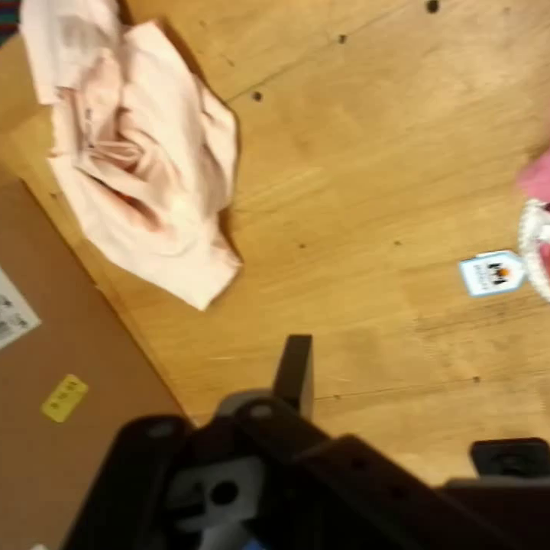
in this photo, which way does the peach shirt at (150, 161) have to slide to end up at the white paper tag: right or left? Answer: right
Looking at the gripper camera image, is the white paper tag wider than 30 mm? Reply YES or NO. Answer: YES
Vertically in the frame, which direction is the white paper tag from the peach shirt at (150, 161): down or up? Answer: down
